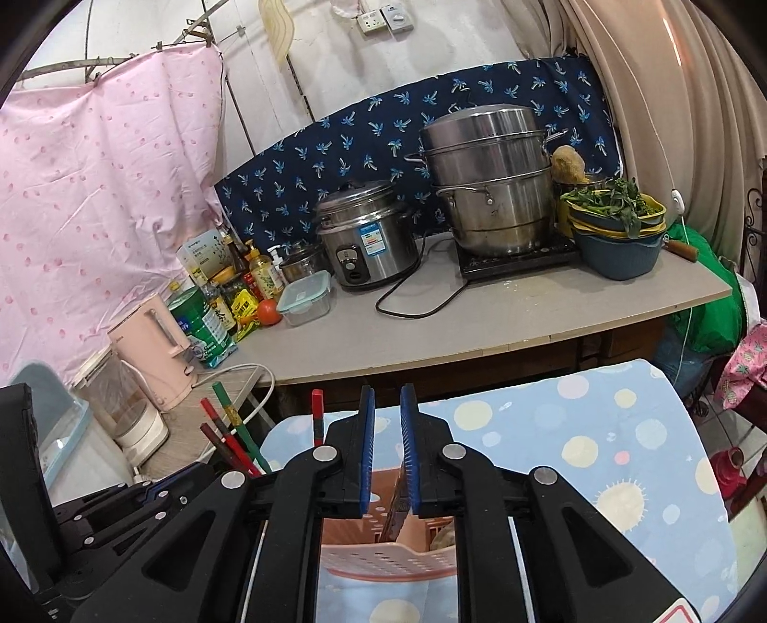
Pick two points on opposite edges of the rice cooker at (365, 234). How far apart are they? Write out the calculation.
Real size ~ 23.4 cm
Endpoints: (326, 250), (410, 216)
Apparent size = sqrt((410 - 326)**2 + (250 - 216)**2) = 91 px
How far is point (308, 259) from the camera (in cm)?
93.1
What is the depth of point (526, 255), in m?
0.580
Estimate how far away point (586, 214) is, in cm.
44.5
